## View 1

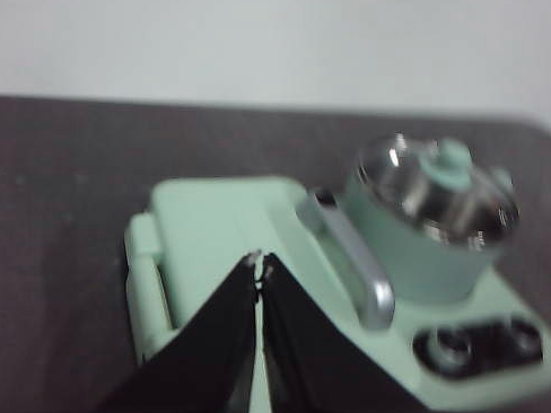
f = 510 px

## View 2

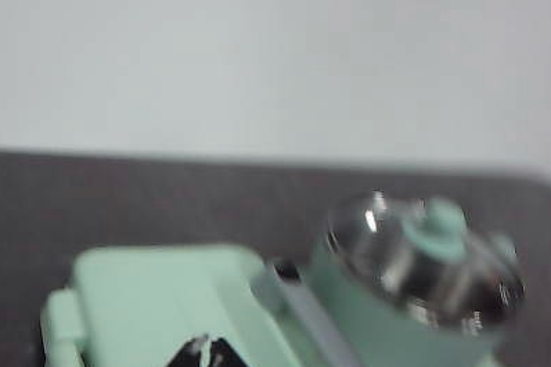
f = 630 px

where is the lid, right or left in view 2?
right
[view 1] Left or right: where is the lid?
right
